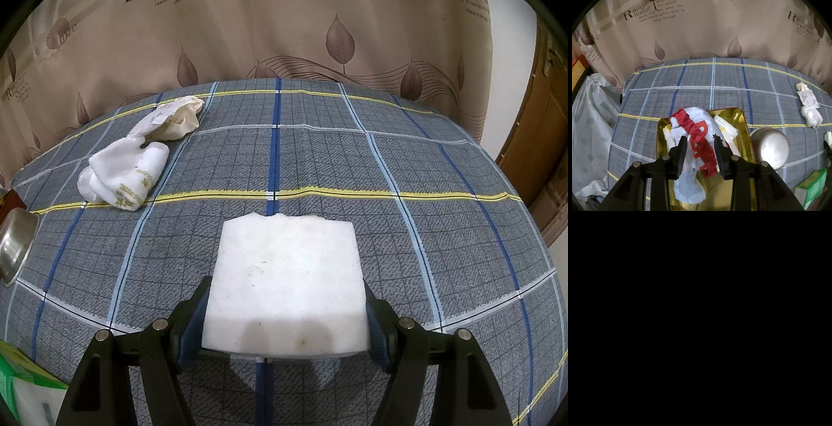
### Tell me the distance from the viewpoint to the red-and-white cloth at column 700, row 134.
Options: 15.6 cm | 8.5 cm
15.6 cm

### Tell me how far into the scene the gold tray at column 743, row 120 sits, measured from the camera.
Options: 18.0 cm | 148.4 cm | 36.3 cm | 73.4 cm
18.0 cm

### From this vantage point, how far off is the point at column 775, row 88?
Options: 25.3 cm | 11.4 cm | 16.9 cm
25.3 cm

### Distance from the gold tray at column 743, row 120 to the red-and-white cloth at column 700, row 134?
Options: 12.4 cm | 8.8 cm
8.8 cm

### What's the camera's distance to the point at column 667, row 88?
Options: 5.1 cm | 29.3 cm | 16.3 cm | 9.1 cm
29.3 cm

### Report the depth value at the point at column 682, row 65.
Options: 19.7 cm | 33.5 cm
33.5 cm

